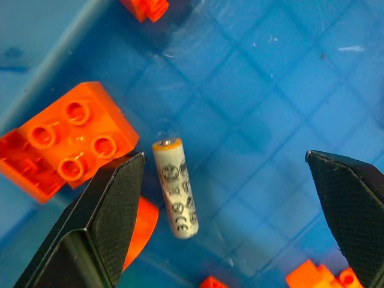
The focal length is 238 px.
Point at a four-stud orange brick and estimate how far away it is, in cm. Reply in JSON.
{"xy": [72, 141], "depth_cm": 8.9}
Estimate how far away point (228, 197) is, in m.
0.133
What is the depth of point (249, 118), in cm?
12.1
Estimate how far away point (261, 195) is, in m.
0.135
